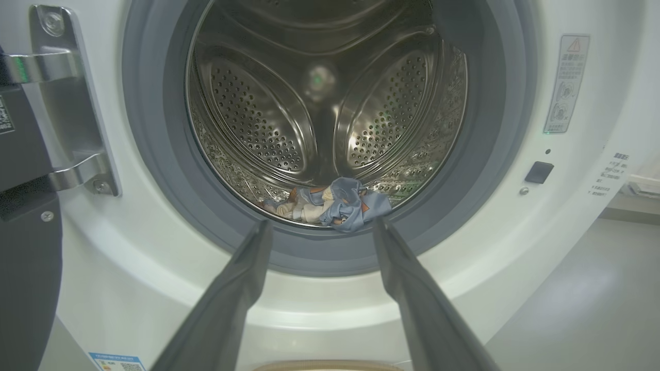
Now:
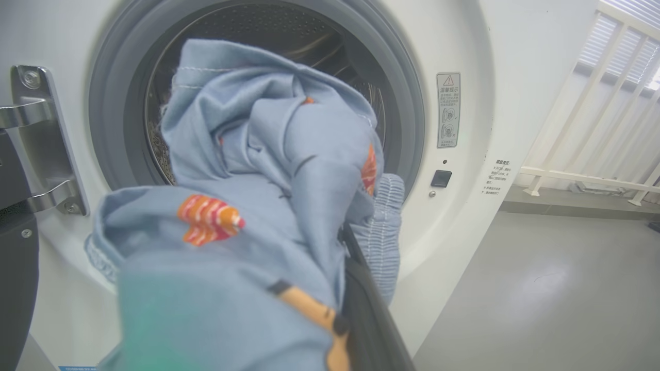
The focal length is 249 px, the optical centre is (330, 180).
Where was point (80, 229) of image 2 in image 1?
[111, 212]
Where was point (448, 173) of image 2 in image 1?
[549, 166]
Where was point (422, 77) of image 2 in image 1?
[543, 37]
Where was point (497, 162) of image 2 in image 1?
[615, 155]
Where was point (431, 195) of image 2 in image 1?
[522, 192]
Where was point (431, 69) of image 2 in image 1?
[557, 28]
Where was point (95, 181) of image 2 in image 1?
[128, 155]
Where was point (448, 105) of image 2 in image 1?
[567, 78]
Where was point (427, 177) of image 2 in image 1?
[522, 169]
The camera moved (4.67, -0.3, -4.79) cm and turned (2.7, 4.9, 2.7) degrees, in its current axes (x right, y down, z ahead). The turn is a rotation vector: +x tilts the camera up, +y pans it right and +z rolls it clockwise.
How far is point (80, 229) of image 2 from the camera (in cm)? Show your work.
In image 1: (111, 212)
Lens distortion: too large to triangulate
Depth ≈ 24.0 cm
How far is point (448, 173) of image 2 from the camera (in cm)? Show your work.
In image 1: (549, 166)
Lens distortion: too large to triangulate
Depth ≈ 29.6 cm
